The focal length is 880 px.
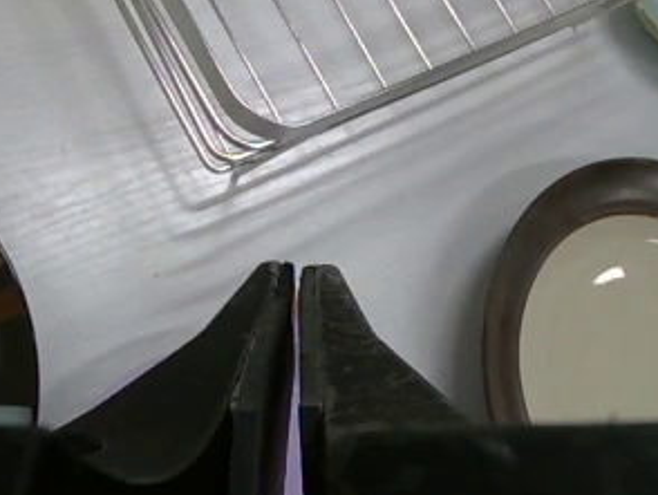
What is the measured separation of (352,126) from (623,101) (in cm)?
17.3

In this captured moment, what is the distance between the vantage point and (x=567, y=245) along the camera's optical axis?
1.441 feet

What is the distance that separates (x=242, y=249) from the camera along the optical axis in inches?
15.67

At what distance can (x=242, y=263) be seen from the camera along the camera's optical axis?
39.6 cm

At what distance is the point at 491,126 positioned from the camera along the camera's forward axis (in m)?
0.464

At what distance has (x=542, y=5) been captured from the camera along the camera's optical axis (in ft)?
1.638

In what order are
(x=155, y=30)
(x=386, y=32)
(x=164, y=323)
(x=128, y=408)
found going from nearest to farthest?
(x=128, y=408) → (x=164, y=323) → (x=155, y=30) → (x=386, y=32)

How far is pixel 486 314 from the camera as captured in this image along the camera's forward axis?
400 millimetres

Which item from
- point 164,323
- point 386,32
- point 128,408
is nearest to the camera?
point 128,408

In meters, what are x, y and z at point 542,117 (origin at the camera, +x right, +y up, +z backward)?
(0.118, 0.072, -0.478)

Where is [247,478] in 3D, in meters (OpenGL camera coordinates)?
(-0.008, -0.024, -0.092)

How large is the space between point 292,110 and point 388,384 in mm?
342

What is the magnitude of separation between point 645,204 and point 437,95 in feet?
0.402

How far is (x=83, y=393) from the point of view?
358 mm

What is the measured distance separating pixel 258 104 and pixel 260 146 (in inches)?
1.34

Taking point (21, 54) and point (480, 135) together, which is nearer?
point (21, 54)

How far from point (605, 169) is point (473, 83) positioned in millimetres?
83

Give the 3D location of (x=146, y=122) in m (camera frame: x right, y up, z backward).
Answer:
(-0.083, 0.058, -0.398)

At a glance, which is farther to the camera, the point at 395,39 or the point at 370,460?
the point at 395,39

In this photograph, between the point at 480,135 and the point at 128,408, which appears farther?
the point at 480,135

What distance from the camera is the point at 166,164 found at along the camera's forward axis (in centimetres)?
39.6

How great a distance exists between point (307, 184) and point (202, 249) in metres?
0.061

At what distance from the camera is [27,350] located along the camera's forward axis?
33.5cm
